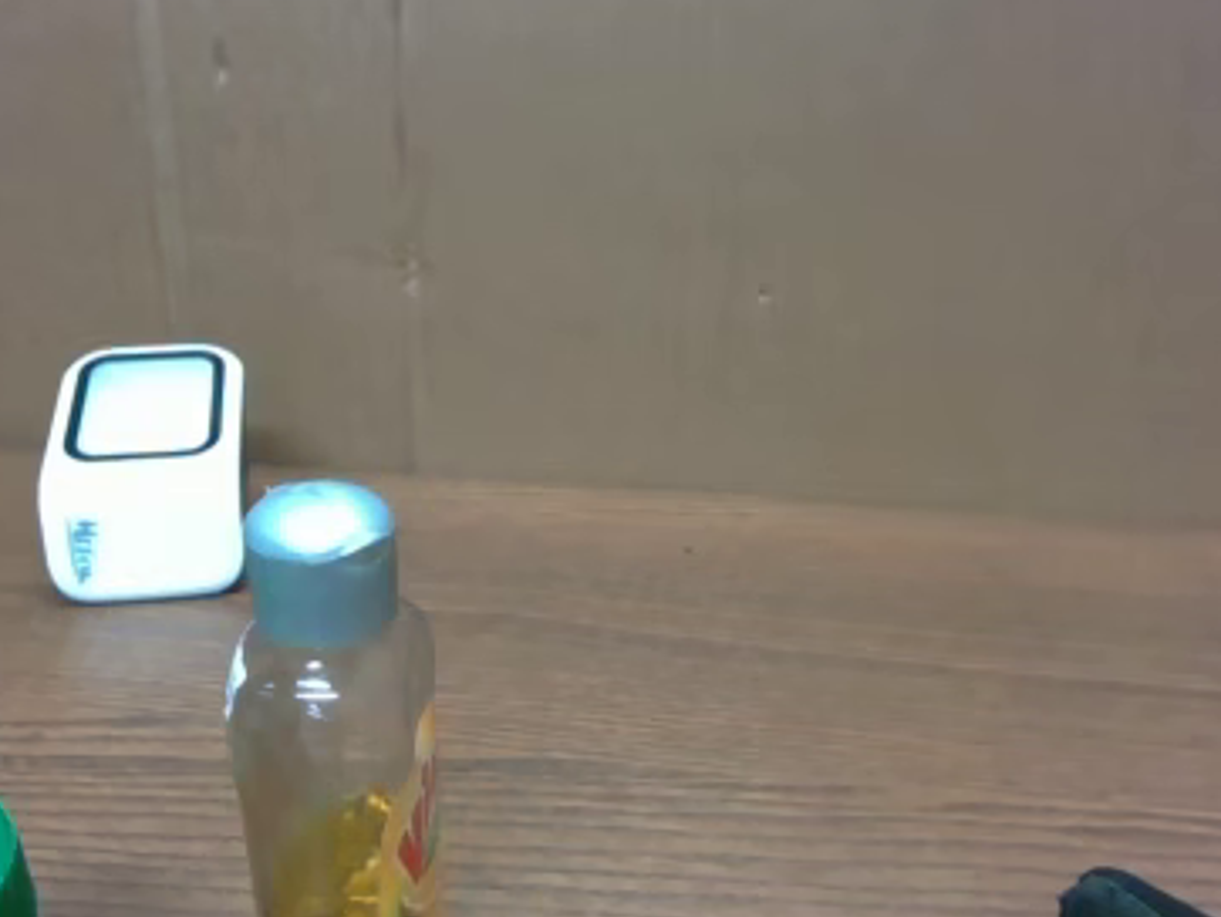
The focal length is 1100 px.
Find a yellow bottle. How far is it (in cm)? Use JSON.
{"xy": [328, 675], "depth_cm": 22.5}
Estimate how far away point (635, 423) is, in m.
0.62
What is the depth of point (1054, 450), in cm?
58.9
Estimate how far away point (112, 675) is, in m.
0.46
